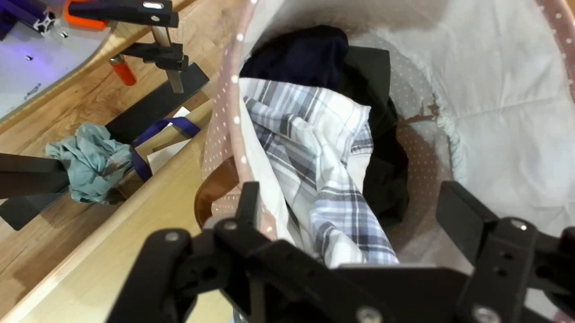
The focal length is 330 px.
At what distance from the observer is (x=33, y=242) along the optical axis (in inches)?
37.93

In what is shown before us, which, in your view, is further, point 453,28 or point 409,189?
point 409,189

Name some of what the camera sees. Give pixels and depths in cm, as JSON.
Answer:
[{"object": "navy cloth", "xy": [296, 58], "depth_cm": 37.1}, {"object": "black cloth", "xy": [383, 188], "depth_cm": 51.7}]

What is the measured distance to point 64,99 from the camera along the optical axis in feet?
3.277

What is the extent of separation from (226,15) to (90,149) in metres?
0.584

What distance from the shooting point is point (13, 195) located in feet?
2.075

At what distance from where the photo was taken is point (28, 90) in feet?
1.077

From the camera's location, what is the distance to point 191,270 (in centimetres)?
11.0

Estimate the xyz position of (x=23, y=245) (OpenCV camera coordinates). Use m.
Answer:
(-0.772, 0.243, 0.957)

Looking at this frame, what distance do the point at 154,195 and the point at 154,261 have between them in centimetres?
57.6

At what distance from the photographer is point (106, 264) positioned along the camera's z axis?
1.970 ft

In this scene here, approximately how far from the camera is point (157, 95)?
951 mm

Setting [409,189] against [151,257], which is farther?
[409,189]

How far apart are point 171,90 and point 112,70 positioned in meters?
0.231

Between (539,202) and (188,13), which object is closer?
(539,202)

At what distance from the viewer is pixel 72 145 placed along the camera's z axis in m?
0.841

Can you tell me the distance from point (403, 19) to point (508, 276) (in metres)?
0.390

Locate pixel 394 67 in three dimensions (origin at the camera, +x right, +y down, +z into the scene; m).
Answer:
(0.158, -0.142, 0.497)
